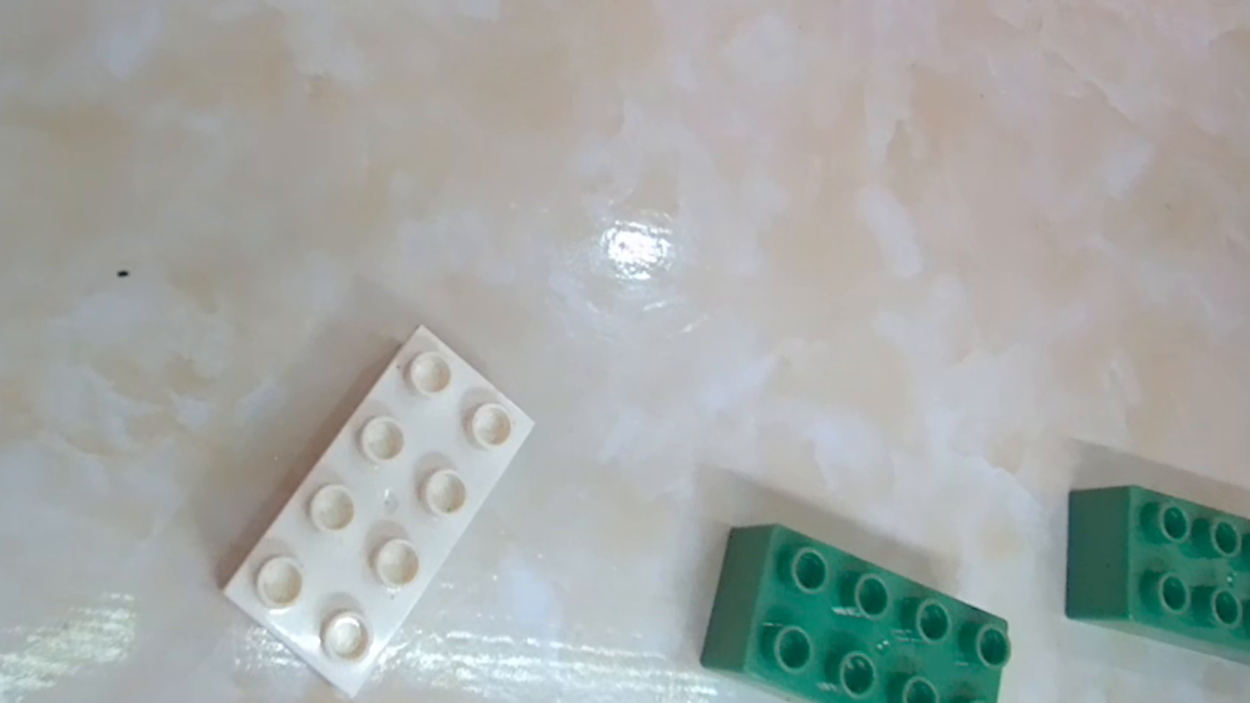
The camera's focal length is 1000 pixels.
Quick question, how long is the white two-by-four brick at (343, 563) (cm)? 6.3
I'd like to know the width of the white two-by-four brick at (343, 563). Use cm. 3.1
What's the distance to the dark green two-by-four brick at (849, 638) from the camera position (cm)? 22.2
